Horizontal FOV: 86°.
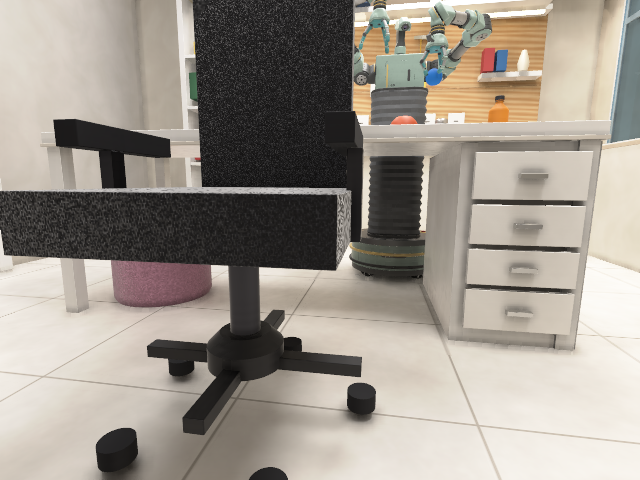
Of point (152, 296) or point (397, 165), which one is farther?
point (397, 165)

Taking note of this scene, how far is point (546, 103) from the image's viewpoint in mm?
3045

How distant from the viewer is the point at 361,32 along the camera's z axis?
312.8 cm

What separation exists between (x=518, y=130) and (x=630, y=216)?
6.307ft

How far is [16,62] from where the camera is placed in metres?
2.389

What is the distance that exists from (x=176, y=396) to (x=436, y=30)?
1670 millimetres

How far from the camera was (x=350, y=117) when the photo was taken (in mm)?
561

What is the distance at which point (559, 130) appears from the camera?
1086 mm

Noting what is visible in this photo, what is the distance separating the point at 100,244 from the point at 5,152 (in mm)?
2647

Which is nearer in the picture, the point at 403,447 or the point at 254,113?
the point at 403,447

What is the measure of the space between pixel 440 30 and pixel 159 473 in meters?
1.768

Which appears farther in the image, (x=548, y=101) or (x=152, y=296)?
(x=548, y=101)

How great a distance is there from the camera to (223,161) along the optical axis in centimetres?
104.4

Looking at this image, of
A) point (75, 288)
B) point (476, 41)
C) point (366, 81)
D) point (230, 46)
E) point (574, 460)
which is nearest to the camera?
point (574, 460)

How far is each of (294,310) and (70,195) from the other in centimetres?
114.1

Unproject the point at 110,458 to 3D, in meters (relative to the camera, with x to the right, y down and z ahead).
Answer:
(-0.395, 0.412, 0.650)

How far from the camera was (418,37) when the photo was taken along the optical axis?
3.033 m

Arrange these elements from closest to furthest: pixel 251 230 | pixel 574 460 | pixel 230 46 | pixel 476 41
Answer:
pixel 251 230, pixel 574 460, pixel 230 46, pixel 476 41

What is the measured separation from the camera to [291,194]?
1.460ft

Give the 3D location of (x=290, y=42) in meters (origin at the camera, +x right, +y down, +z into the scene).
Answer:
(-0.082, -0.549, 0.958)

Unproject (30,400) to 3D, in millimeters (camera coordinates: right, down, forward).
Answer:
(-756, 419, 900)

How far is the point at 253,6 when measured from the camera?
95.9 cm

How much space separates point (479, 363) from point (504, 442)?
0.354m
